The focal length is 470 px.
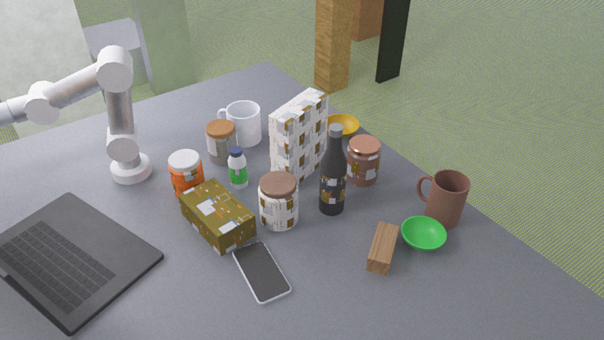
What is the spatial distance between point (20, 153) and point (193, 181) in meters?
0.546

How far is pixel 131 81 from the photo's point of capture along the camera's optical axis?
1012 mm

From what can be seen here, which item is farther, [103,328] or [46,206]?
[46,206]

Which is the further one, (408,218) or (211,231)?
(408,218)

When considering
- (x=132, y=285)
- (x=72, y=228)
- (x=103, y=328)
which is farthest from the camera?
(x=72, y=228)

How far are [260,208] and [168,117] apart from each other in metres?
0.541

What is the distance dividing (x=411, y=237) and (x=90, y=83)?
2.563 feet

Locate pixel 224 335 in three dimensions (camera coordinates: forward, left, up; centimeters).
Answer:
(86.0, 14.3, -30.3)

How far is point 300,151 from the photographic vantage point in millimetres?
1117

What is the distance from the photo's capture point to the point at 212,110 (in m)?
1.436

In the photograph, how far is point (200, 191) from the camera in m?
1.064

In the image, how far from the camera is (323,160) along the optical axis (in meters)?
1.014

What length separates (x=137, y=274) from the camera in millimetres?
950

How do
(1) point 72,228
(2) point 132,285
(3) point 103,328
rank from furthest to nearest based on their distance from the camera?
(1) point 72,228
(2) point 132,285
(3) point 103,328

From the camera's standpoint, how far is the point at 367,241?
1036 millimetres

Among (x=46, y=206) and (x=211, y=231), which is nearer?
(x=211, y=231)

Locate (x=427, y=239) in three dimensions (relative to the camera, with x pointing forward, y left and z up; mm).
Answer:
(1034, -277, -154)

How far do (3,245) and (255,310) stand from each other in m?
0.570

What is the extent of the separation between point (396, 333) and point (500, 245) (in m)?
0.335

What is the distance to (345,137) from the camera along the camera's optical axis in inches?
51.50

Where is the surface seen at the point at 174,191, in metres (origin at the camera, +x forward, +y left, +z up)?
(1.126, 0.306, -0.053)

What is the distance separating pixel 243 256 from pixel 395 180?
0.441m

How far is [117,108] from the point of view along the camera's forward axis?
1.056 metres
